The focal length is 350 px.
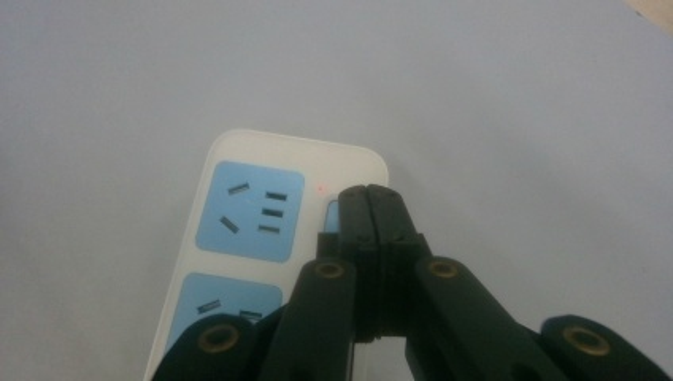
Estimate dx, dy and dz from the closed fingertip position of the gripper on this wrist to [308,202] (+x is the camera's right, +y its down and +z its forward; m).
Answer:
(-0.019, -0.002, 0.017)

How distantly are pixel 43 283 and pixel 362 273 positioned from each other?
0.147 metres

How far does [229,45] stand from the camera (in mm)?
184

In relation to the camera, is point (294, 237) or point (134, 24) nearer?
point (294, 237)

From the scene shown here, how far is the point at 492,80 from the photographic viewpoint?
184 mm

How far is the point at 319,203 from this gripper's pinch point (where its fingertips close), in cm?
2.3

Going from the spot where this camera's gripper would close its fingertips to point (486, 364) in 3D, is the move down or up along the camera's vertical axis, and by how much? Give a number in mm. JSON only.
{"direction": "down", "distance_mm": 18}

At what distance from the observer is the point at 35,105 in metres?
0.169

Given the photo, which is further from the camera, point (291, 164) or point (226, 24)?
point (226, 24)

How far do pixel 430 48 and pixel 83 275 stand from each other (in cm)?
20.1

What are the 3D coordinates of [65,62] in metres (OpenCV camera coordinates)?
(-0.139, -0.066, 0.176)

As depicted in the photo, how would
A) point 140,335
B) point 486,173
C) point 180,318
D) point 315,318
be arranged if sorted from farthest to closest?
point 486,173 > point 140,335 > point 180,318 > point 315,318

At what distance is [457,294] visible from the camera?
0.210ft

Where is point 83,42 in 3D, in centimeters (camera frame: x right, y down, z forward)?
(-13.3, -7.8, 18.0)

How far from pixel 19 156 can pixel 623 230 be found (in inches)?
11.27

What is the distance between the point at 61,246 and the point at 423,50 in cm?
20.0

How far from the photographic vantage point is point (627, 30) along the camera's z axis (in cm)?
19.7

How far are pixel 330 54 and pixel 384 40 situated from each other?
31mm

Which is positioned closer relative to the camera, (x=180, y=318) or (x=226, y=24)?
(x=180, y=318)

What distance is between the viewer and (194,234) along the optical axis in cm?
12.4

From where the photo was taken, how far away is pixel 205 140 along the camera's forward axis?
16.7 centimetres

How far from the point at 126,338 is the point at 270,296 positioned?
0.233 feet

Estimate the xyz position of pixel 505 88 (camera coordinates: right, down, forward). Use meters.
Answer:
(0.090, -0.054, 0.183)

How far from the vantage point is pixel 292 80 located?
17.9 cm

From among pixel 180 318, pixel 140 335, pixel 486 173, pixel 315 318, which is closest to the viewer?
pixel 315 318

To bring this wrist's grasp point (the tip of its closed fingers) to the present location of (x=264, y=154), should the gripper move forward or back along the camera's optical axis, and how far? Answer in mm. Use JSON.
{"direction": "forward", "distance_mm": 23}

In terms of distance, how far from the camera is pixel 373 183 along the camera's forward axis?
134 millimetres
